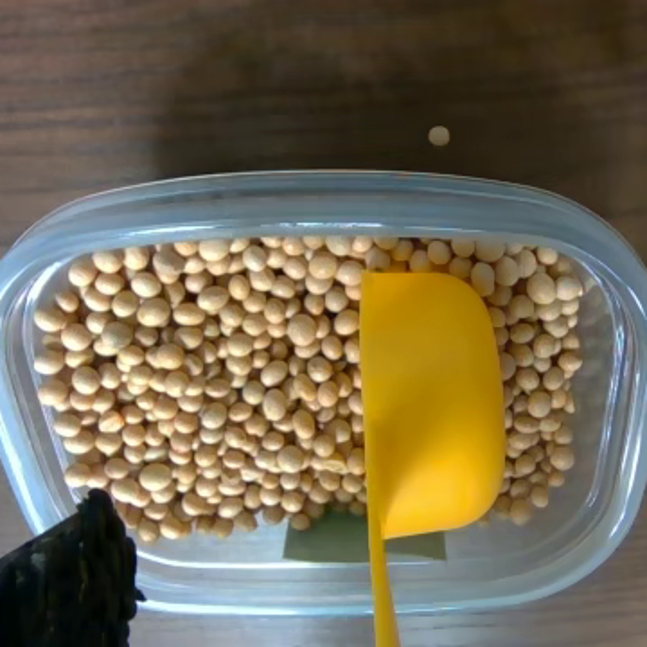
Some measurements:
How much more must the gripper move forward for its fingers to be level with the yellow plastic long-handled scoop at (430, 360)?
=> Close to 4.6 cm.
